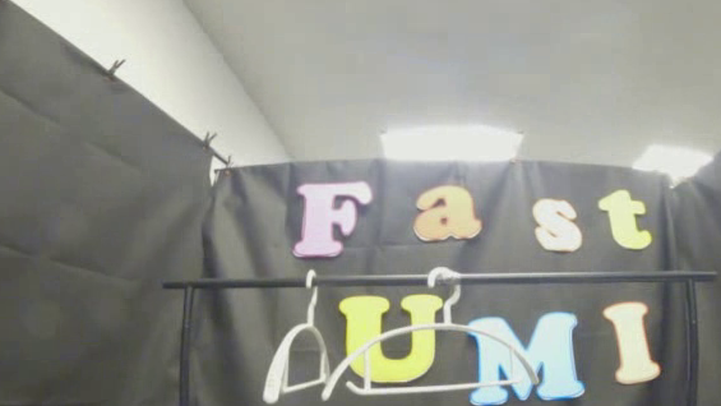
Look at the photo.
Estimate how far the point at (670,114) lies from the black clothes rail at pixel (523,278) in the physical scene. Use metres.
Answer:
2.76 m
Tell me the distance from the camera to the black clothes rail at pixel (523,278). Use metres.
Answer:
0.59 m
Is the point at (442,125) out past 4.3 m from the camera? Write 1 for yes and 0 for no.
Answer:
0
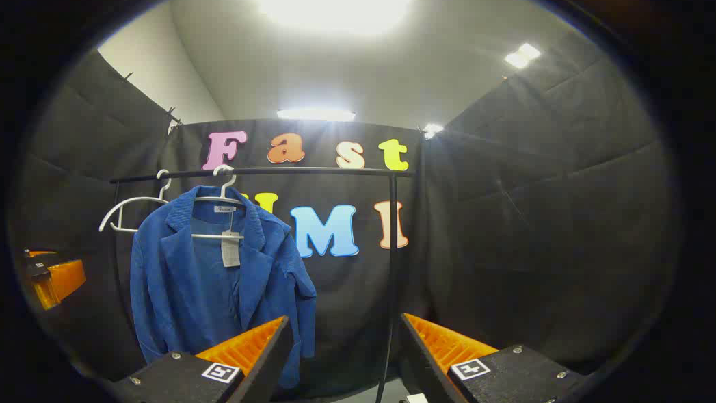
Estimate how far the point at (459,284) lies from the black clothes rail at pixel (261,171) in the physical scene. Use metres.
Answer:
1.02 m
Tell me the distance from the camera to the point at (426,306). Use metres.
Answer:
1.08 m
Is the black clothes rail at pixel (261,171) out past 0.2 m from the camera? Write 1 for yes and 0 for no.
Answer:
1
